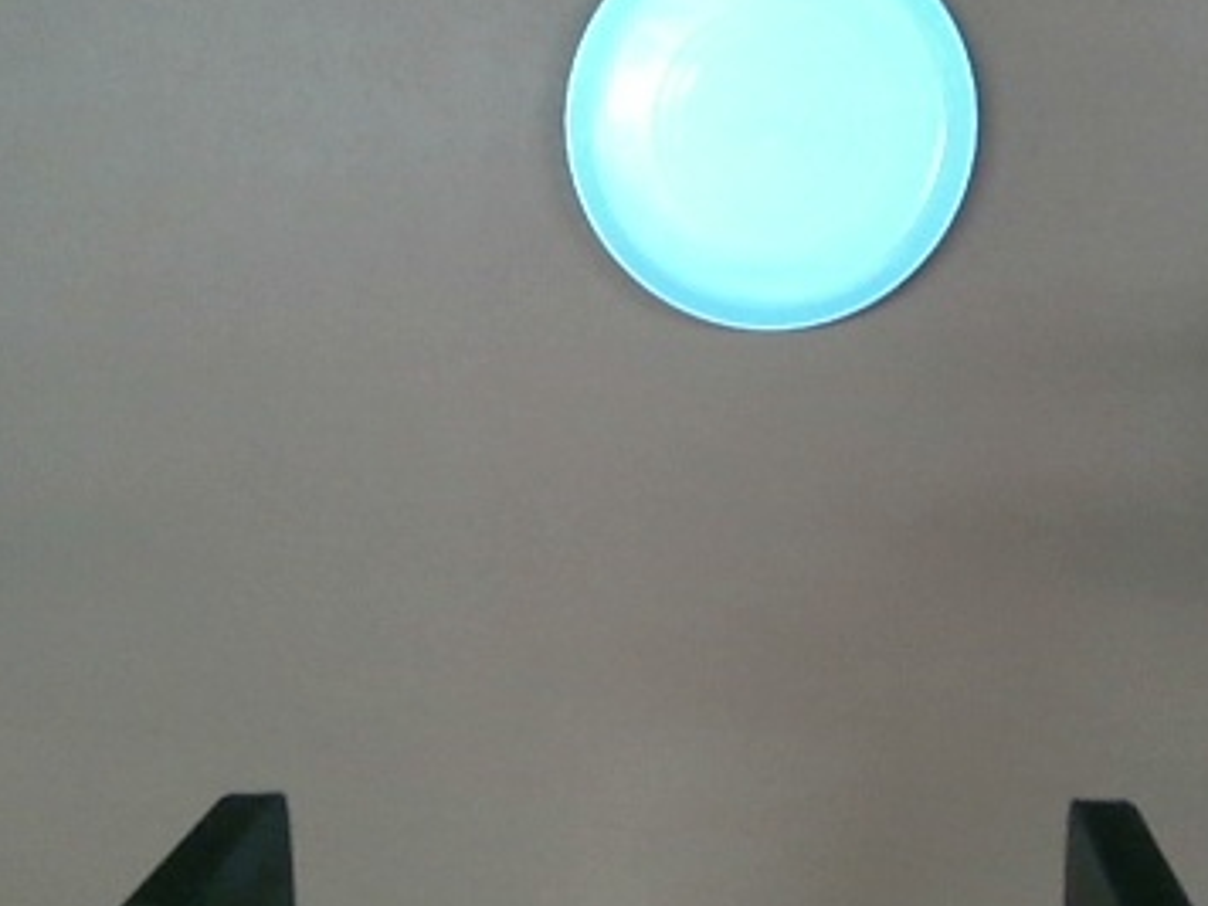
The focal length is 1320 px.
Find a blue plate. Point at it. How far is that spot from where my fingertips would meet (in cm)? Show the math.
Where the fingertips would meet: at (678, 874), depth ≈ 16.4 cm
Blue plate: at (768, 76), depth ≈ 59.9 cm
Forward = object depth − fingertip depth = 59.9 − 16.4 = 43.5 cm
Right of the fingertips ≈ 1.4 cm
Down from the fingertips ≈ -19.9 cm
Distance = √(forward² + right² + down²) = √(43.5² + 1.4² + (-19.9)²) = 47.9 cm
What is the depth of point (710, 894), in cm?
67.0
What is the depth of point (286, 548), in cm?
65.2
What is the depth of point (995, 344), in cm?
62.0
